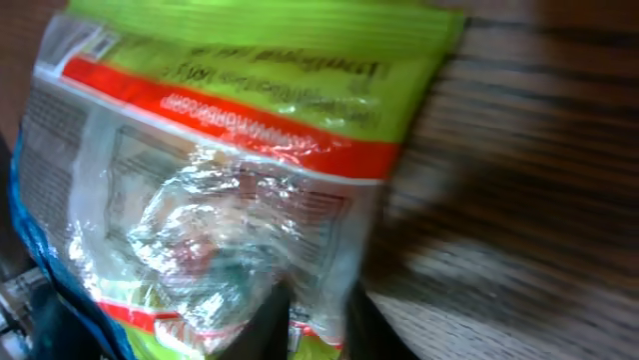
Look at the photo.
**Relative to the gripper, is the packet on the left?**
Yes.

**Distance of the packet from the lens?**
6.7 cm.

